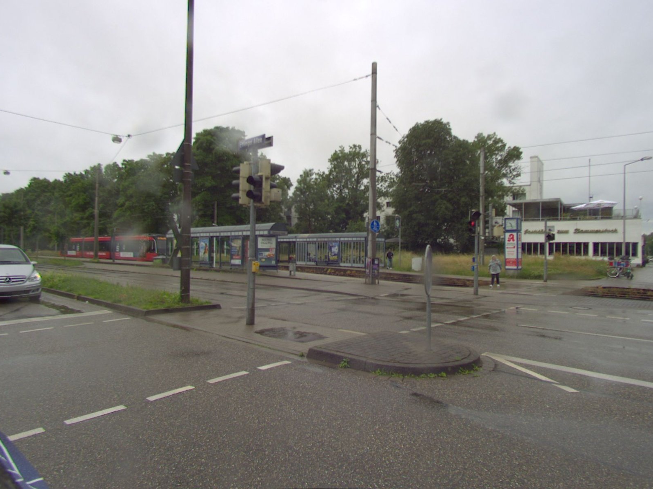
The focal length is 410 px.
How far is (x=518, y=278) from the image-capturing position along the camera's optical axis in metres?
25.8

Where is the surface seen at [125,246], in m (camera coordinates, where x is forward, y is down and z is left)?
(52.38, 0.30, 25.94)

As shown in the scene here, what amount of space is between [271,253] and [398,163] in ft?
116

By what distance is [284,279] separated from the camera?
76.4 ft

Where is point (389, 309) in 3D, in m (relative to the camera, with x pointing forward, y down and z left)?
(11.30, 1.77, -1.76)

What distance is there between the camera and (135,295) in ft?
35.7

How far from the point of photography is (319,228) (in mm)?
62552

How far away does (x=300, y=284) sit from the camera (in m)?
20.3

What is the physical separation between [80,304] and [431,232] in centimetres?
4424

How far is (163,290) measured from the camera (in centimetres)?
1211

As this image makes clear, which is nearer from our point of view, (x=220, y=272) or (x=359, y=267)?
(x=220, y=272)

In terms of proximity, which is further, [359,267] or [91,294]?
[359,267]

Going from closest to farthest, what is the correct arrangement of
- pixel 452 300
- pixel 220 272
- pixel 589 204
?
pixel 452 300, pixel 220 272, pixel 589 204

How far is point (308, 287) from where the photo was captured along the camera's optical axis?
18.8 meters

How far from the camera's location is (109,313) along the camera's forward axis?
31.1ft

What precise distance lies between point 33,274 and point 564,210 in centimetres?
6015

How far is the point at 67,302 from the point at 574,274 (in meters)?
25.8

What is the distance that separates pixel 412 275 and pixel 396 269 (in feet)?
13.3

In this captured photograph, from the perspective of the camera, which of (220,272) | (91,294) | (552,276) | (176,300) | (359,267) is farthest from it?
(359,267)

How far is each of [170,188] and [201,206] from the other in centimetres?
1327

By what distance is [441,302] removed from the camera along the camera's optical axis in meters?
13.7

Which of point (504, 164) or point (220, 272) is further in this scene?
point (504, 164)

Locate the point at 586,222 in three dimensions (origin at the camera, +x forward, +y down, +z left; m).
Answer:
(44.77, -2.33, -28.44)
